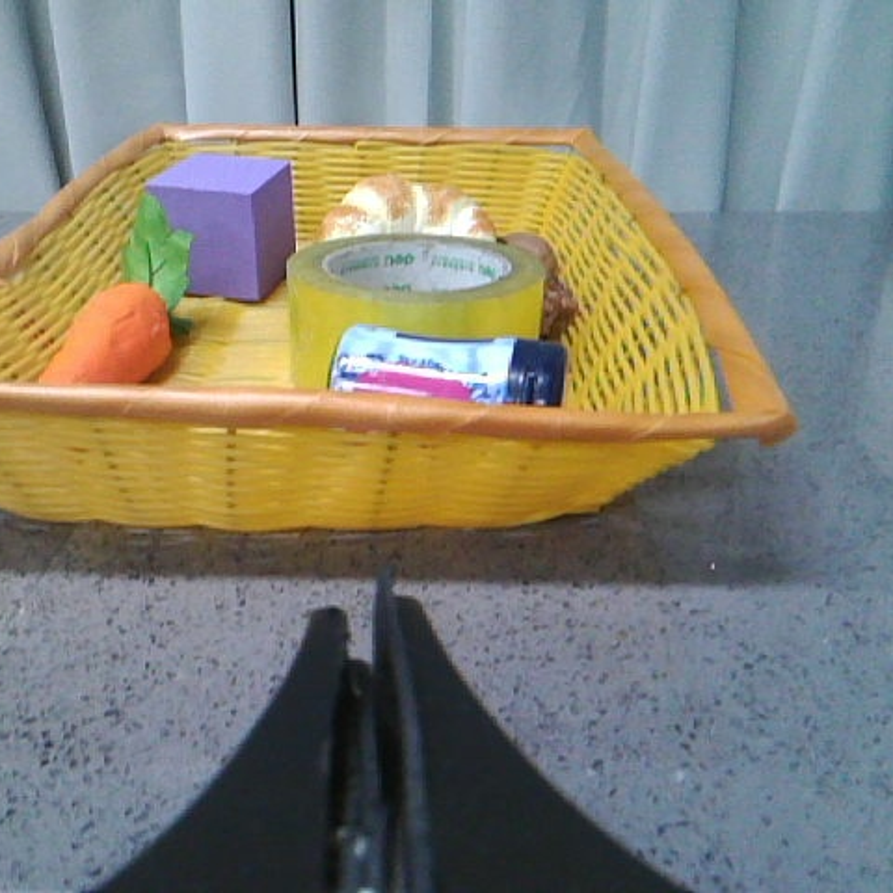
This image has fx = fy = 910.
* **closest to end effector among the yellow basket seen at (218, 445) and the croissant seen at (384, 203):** The yellow basket.
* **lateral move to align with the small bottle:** Right: 4.3 centimetres.
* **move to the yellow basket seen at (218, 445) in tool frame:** Left: 4.2 centimetres / down: 2.5 centimetres / forward: 14.1 centimetres.
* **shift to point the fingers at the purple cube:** Left: 6.7 centimetres / up: 1.4 centimetres.
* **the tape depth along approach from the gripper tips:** 25.3 centimetres.
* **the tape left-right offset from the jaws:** Left: 0.5 centimetres.
